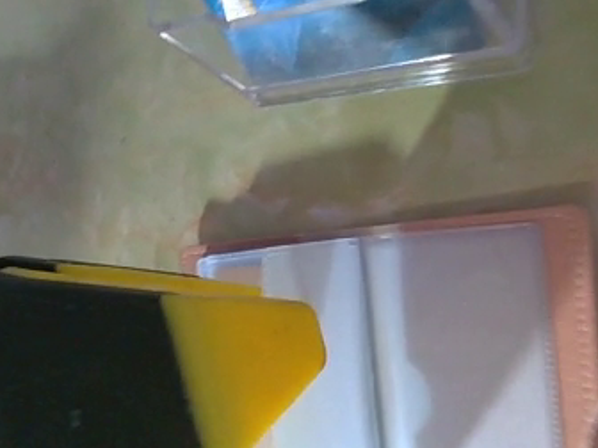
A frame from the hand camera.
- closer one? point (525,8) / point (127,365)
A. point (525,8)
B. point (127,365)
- B
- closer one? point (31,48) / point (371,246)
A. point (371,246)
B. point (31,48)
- A
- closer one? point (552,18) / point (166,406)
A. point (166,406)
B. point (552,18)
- A
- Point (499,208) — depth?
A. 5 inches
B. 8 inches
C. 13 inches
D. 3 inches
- B
